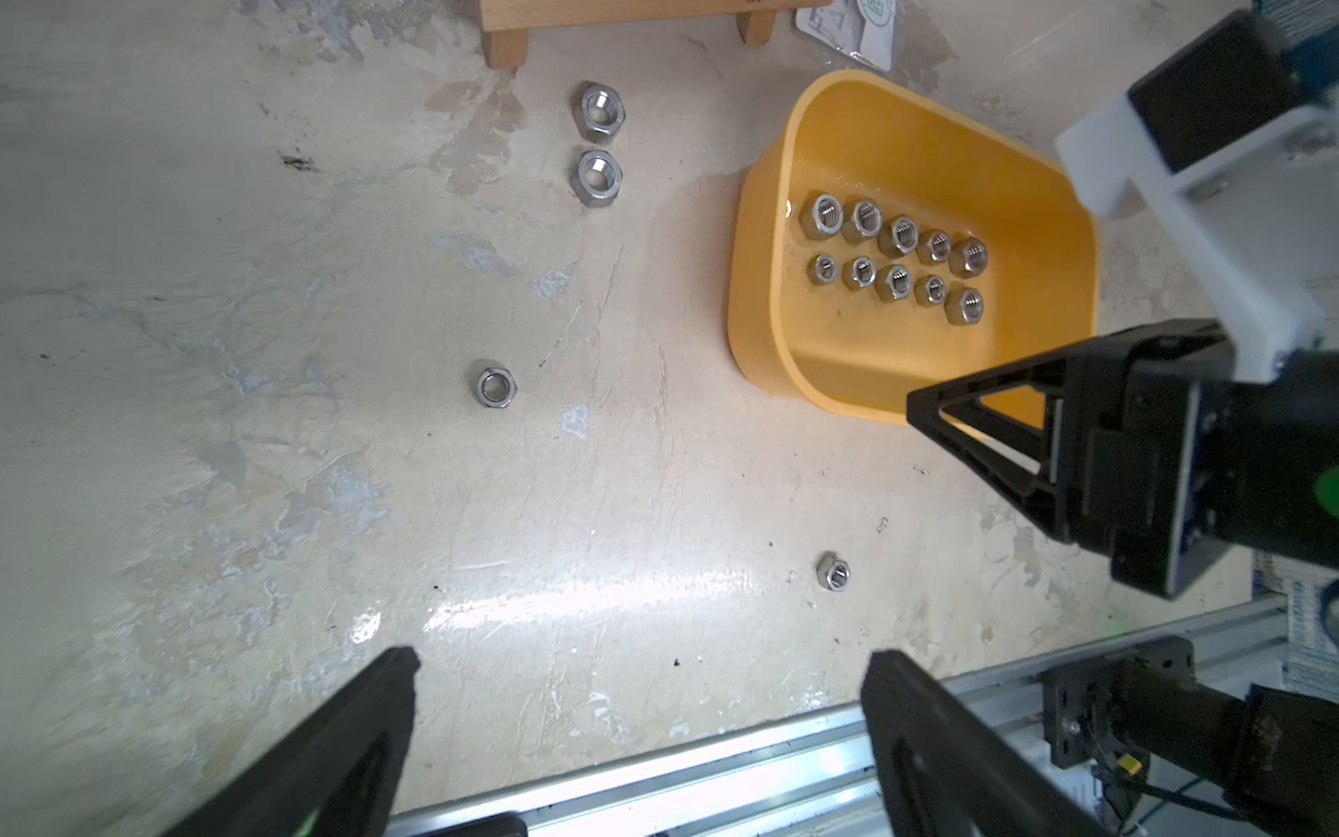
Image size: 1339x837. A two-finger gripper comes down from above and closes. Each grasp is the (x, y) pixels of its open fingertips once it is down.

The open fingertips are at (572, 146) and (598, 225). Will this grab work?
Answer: Yes

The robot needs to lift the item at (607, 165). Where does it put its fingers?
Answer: [[556, 158], [631, 210]]

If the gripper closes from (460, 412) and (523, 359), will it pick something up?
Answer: Yes

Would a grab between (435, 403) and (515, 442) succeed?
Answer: No

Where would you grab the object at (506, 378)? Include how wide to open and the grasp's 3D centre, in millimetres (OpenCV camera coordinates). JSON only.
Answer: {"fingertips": [[459, 365], [532, 412]], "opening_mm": 41, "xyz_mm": [-77, -8, 237]}

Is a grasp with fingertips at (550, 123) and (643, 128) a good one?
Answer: Yes

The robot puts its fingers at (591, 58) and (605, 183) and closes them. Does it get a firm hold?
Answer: No

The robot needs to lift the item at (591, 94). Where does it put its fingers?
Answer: [[554, 93], [635, 145]]

